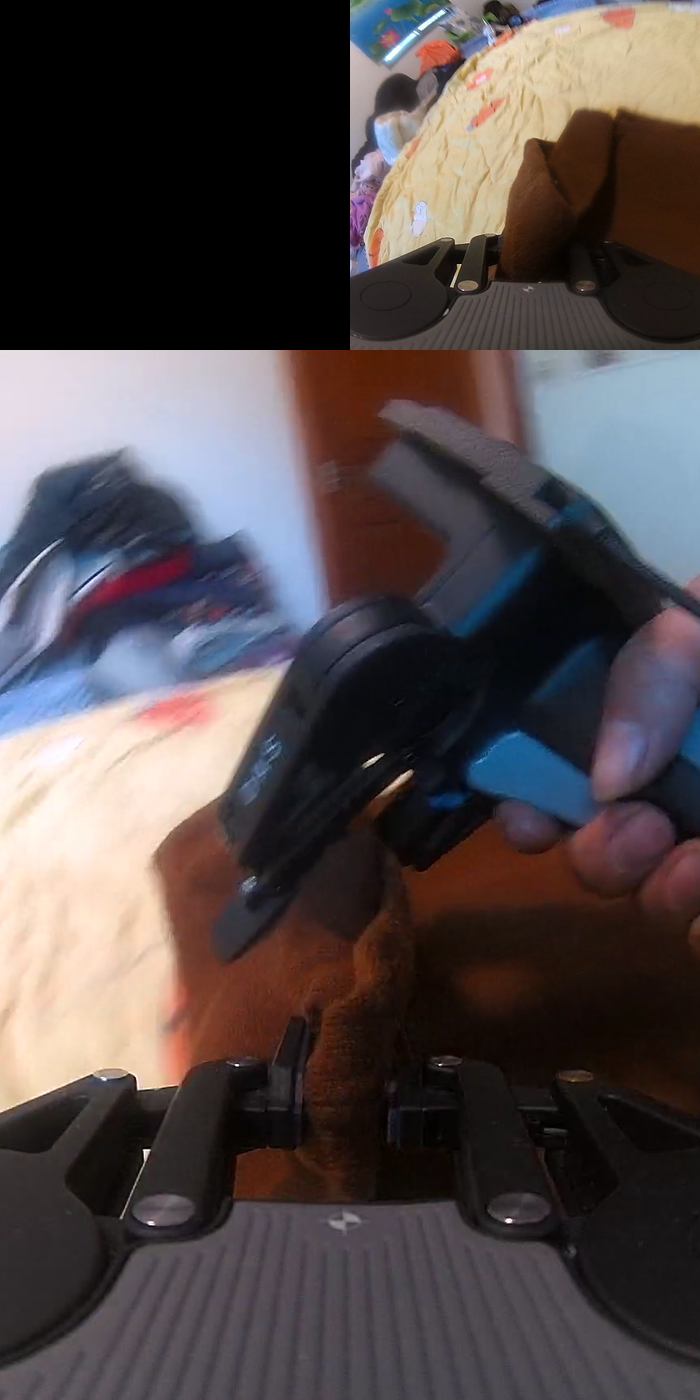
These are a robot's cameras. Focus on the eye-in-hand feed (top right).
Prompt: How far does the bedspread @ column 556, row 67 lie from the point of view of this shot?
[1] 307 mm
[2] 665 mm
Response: 1

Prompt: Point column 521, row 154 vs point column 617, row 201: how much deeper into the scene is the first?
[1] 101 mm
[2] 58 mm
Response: 1

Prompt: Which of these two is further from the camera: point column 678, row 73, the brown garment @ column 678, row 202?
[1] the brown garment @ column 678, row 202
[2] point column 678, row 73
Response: 2

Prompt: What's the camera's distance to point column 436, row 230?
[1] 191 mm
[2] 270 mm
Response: 2

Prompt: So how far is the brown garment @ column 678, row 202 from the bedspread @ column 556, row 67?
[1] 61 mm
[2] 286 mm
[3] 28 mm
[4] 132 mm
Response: 2

